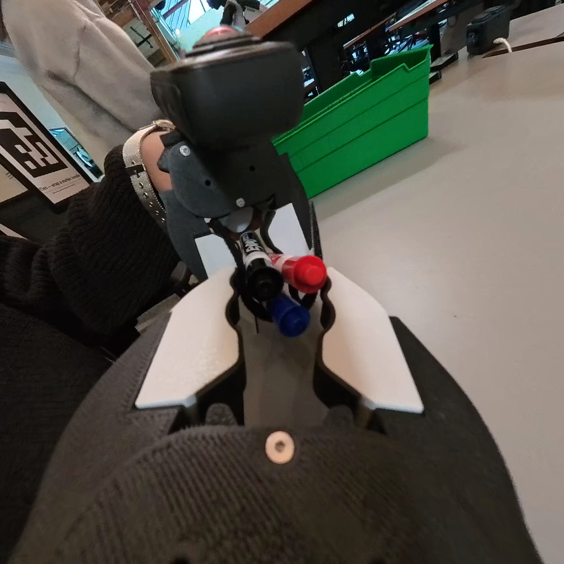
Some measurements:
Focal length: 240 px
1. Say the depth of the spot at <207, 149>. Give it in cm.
14.5 centimeters
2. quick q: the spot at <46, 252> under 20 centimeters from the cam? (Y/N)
N
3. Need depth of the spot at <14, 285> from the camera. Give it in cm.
24.9 centimeters
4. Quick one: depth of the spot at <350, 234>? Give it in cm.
28.0 centimeters
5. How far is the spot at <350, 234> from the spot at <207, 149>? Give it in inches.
7.4 inches
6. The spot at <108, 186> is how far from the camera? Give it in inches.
8.4 inches
